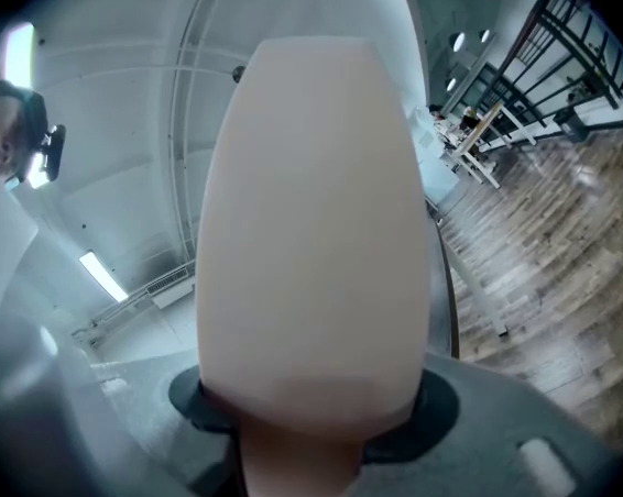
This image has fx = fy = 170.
What distance is the surface at 165,218 from the camera at? Report lengths in inches. About 90.1 inches from the camera.
How far from the camera would you say the surface at 165,254 is? Report lengths in inches. About 108.0 inches from the camera.
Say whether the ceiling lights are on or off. The ceiling lights are on.
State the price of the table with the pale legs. I can't tell the table's price from the photo.
how about the spot located at 315,225, is it farther than 2.2 inches from the camera Yes
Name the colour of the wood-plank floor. Light brown and greyish
What depth would a depth sensor at the camera report for the surface at 153,256? Report lengths in inches. Roughly 97.9 inches from the viewpoint.
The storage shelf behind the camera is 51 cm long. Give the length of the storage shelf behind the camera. 51 cm
